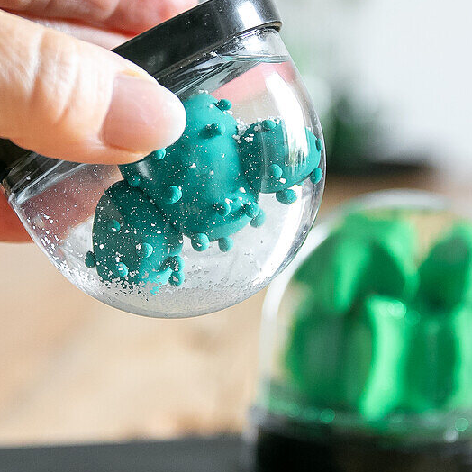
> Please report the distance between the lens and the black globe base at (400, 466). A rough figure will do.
The distance from the camera to the black globe base at (400, 466) comes out to 32 centimetres.
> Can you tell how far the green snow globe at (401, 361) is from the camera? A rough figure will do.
Seen from the camera, the green snow globe at (401, 361) lies at a depth of 33 centimetres.
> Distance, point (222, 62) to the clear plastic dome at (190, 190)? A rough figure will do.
The actual distance between point (222, 62) and the clear plastic dome at (190, 190) is close to 2 centimetres.
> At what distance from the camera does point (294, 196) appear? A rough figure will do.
The distance from the camera to point (294, 196) is 27 centimetres.
